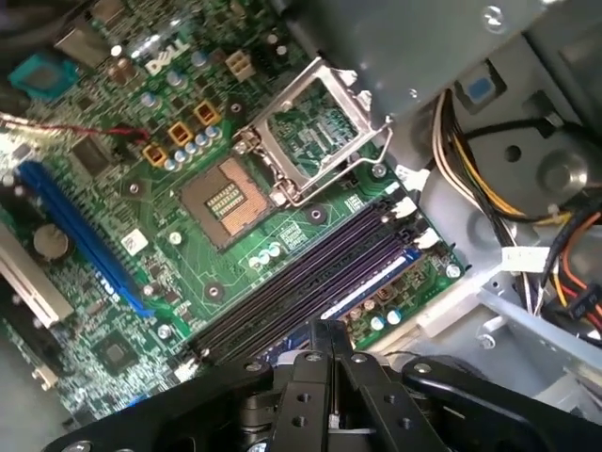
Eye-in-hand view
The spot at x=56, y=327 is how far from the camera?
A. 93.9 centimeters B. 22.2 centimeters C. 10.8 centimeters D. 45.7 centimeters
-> B
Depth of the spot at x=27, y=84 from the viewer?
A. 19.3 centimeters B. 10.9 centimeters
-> A
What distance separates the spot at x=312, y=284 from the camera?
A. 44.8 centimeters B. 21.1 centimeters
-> B
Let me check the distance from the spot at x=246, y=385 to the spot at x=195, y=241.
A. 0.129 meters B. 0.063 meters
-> A
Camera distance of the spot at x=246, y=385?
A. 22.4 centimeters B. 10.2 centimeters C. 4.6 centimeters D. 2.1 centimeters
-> B
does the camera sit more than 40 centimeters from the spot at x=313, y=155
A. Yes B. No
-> B
